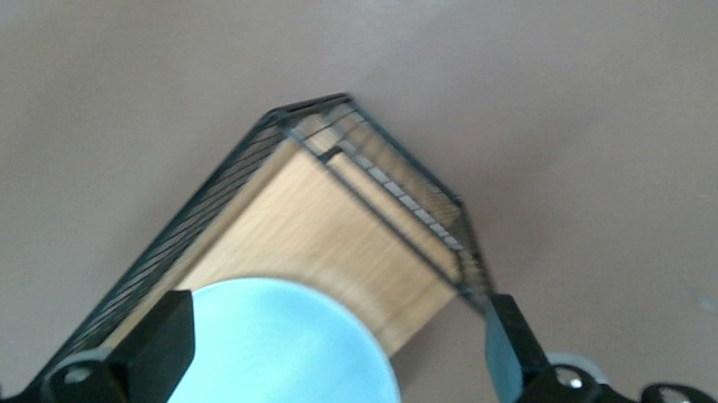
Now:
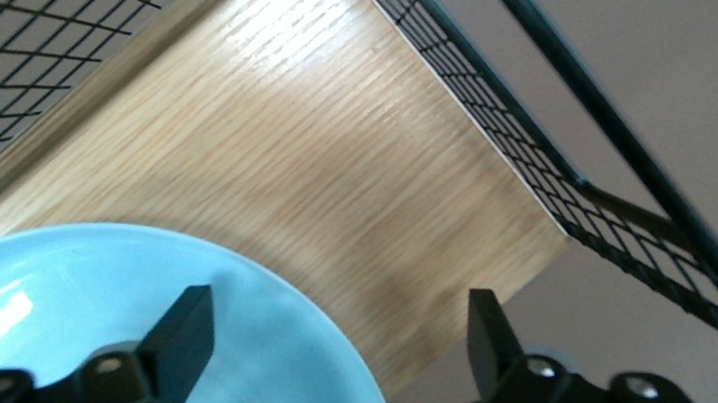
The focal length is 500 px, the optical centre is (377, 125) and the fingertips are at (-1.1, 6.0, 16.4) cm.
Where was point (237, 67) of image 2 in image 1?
[294, 199]
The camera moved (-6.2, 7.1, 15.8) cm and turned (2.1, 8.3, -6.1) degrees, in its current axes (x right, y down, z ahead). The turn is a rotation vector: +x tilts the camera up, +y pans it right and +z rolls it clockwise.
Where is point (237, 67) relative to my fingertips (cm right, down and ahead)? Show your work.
In image 1: (294, 199)
Lens distortion: small
Corrected for the turn = (294, 199) rotated by (-2.1, -8.3, 6.1) degrees = (208, 207)
Shift in y = 207 - 67 = 140 px
Pixels from centre = 207 - 125 = 82 px
Depth = (focal length × move down - pixels from centre × move ahead) / shift = (500 × 7.1 - 82 × 15.8) / 140 = (3550 - 1295.6) / 140 = 2254.4 / 140 = 16.1 cm
Right of the camera = (x - centre x) × depth / focal length = (237 - 377) × 16.1 / 500 = -4.5 cm
Down from the camera = (y - centre y) × depth / focal length = (67 - 125) × 16.1 / 500 = -1.9 cm
Offset = (right, down, depth) - fingertips = (-4.5, -1.9, 16.1) - (-1.1, 6.0, 16.4) = (-3.4, -7.9, -0.3) cm
Between the fingers? no
